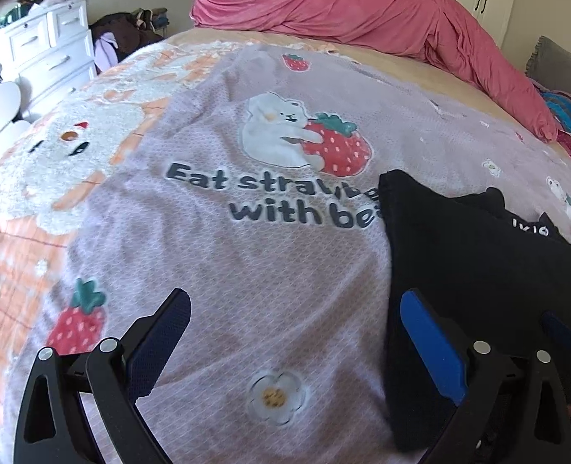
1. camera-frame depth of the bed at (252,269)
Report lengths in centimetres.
17.0 centimetres.
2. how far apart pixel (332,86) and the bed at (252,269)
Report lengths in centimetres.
33.9 centimetres.
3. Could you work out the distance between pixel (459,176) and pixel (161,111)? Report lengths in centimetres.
39.1 centimetres.
